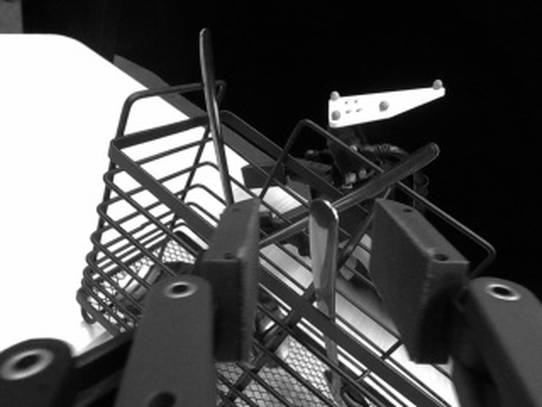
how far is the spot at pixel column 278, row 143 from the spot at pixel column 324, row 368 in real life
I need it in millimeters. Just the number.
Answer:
1201
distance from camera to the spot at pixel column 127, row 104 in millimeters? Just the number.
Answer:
143
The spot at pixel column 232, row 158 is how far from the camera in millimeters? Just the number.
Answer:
432
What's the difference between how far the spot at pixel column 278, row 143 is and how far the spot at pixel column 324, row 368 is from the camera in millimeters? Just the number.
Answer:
1152
